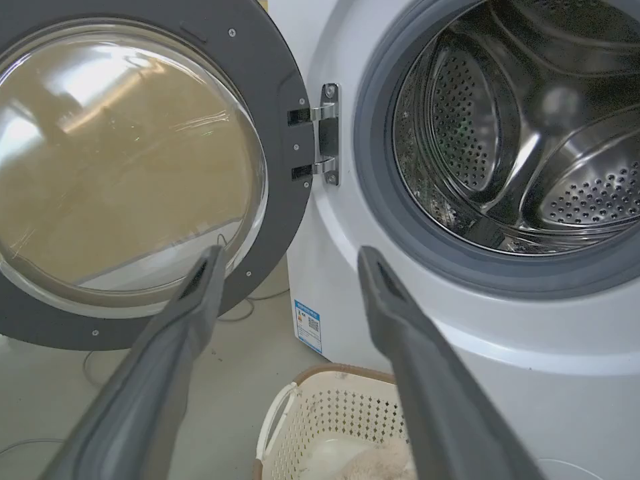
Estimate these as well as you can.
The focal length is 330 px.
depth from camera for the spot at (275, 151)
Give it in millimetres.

431 mm

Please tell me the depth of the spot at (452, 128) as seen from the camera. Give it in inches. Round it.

30 in

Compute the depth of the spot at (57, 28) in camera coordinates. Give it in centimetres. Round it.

27 cm

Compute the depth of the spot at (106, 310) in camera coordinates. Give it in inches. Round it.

14 in

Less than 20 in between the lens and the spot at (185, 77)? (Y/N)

Y

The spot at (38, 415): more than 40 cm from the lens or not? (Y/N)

Y

